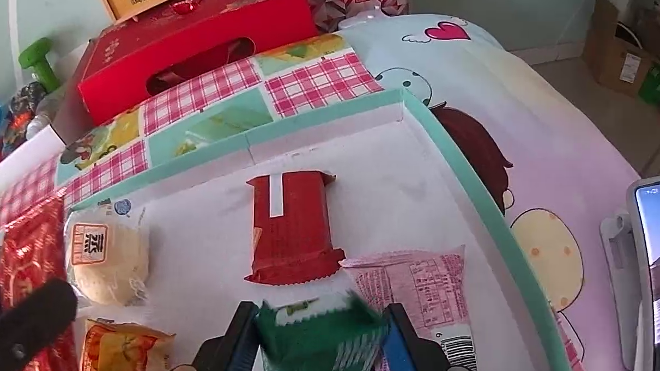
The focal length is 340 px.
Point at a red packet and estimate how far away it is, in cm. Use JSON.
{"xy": [294, 250], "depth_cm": 17.5}
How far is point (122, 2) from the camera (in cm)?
38.6
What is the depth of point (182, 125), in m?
0.280
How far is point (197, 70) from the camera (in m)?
0.387
